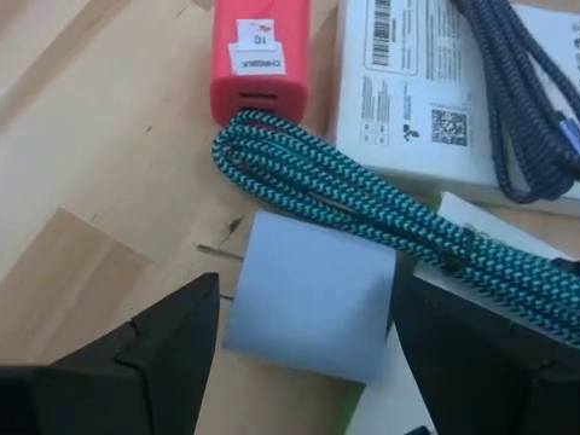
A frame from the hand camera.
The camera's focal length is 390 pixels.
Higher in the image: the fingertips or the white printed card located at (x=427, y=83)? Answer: the white printed card located at (x=427, y=83)
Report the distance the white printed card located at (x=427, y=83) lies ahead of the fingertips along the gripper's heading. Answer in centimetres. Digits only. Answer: 4.6
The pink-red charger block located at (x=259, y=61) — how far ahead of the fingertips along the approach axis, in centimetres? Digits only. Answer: 3.5
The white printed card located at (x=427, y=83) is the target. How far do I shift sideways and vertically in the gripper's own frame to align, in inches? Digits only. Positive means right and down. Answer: +1.7, -2.1
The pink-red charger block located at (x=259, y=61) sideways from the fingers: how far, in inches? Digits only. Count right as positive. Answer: -0.5
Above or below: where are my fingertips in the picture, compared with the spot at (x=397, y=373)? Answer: above
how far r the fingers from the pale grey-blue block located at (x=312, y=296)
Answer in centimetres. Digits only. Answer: 0.5
